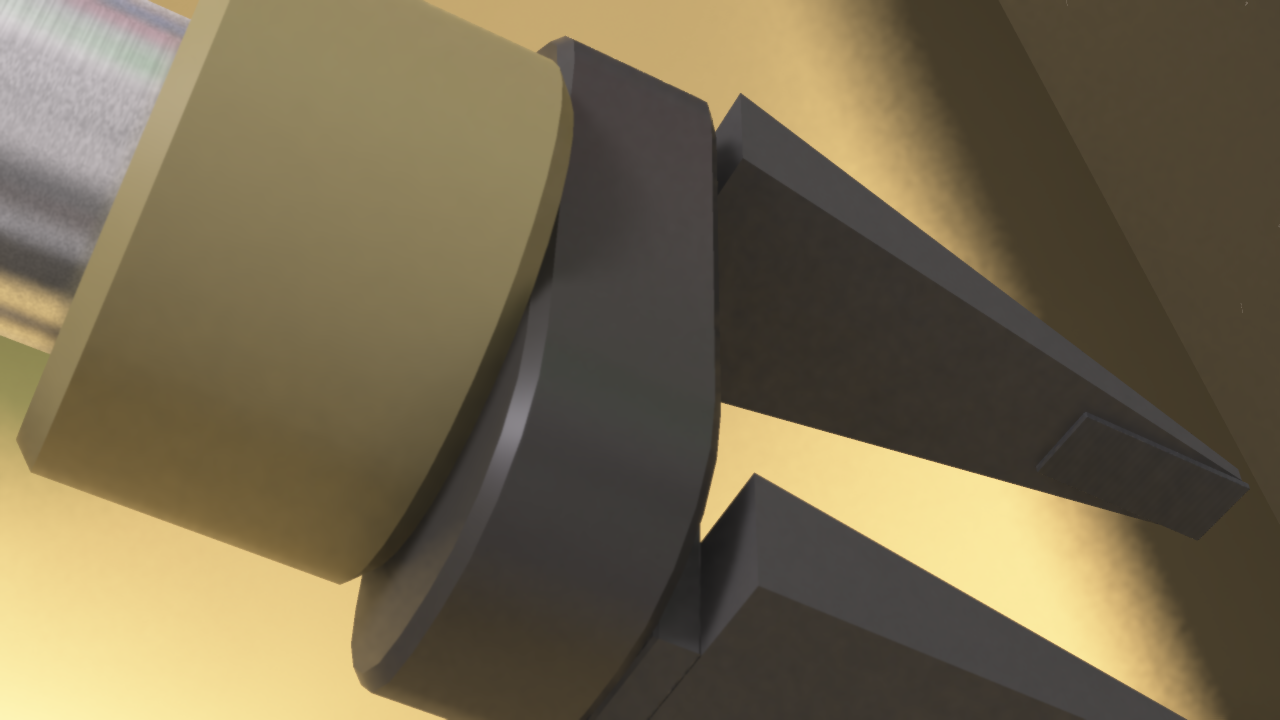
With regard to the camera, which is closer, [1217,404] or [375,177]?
[375,177]

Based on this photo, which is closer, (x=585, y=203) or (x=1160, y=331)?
(x=585, y=203)

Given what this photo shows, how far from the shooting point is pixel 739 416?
17.25 inches

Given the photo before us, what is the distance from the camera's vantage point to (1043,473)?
0.974 ft

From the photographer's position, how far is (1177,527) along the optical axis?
30.4 centimetres

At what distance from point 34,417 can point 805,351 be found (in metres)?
0.120

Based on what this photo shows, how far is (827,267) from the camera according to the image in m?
0.274

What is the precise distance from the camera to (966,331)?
28.1 centimetres

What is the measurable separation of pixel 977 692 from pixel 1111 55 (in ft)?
0.938

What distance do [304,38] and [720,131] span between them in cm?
8.8

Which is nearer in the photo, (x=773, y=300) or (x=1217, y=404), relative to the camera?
(x=773, y=300)

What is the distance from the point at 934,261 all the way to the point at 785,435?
0.158 metres

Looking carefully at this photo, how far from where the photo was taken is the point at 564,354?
0.663ft

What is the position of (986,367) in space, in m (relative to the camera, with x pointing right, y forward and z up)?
(0.053, 0.285, -0.001)

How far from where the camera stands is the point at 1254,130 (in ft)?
1.306

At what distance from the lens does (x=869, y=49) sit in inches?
20.54

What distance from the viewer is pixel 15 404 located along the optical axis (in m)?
0.441

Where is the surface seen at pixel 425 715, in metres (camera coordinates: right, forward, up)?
(-0.045, 0.388, -0.074)

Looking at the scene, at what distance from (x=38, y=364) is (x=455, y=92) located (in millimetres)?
270

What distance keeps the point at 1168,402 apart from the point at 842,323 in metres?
0.187

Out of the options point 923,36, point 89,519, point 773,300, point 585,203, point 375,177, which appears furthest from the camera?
point 923,36

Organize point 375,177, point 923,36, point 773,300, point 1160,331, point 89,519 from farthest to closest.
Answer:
point 923,36
point 1160,331
point 89,519
point 773,300
point 375,177

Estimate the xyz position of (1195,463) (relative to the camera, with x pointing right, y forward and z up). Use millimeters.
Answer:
(88, 295, -16)
